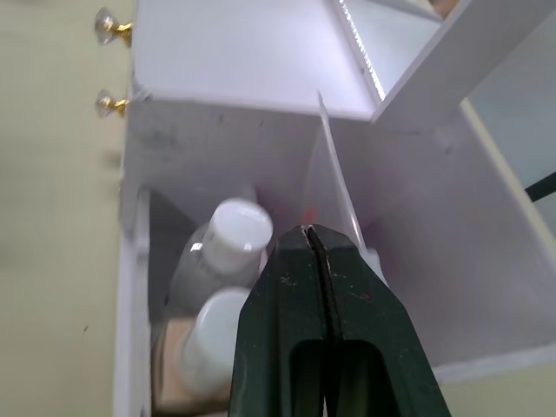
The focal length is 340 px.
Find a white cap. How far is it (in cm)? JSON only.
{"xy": [238, 234], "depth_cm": 12.4}
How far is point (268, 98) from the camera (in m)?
0.154
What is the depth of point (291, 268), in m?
0.069
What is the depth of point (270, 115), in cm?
15.0
